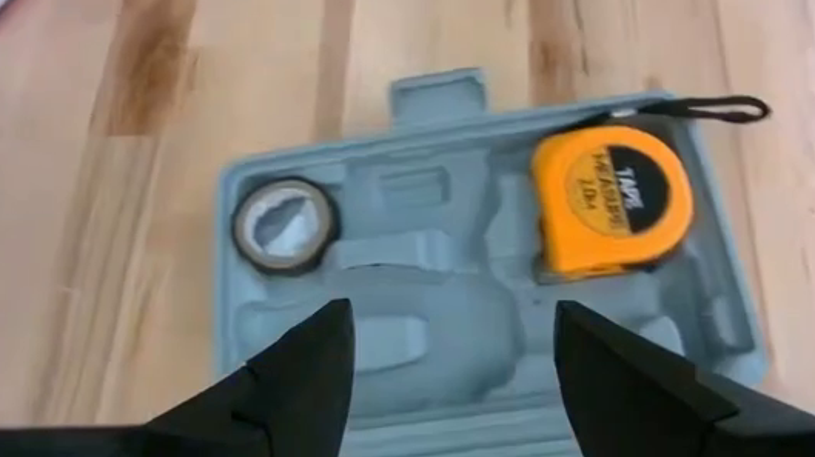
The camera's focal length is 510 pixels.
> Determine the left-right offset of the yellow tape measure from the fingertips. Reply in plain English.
It comes to 6.4 centimeters right.
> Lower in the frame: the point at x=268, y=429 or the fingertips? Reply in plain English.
In the frame, the point at x=268, y=429 appears lower than the fingertips.
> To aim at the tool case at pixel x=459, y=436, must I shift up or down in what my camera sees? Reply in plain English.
Down, toward the tool case.
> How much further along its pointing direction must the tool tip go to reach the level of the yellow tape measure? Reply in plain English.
Roughly 9.9 centimeters ahead of the tips.
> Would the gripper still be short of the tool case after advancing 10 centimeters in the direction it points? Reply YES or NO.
NO
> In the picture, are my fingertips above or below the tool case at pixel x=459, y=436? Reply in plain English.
The fingertips appear above the tool case at pixel x=459, y=436 in the picture.
